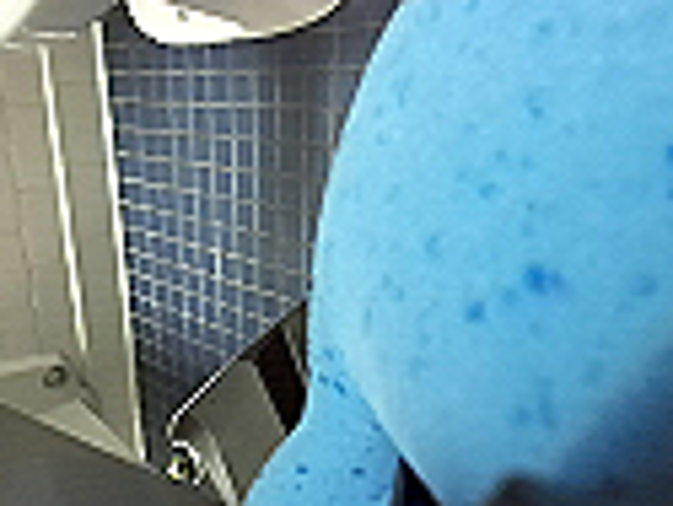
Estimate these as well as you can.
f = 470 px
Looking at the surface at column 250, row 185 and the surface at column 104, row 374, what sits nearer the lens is the surface at column 250, row 185.
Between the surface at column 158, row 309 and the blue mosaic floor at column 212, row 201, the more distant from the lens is the surface at column 158, row 309.
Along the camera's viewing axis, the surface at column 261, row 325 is 86.0 cm out.
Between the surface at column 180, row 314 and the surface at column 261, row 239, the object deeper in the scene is the surface at column 180, row 314.
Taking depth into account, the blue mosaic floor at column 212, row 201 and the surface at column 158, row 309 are 32.5 cm apart.
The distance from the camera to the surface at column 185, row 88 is 85.9 cm.
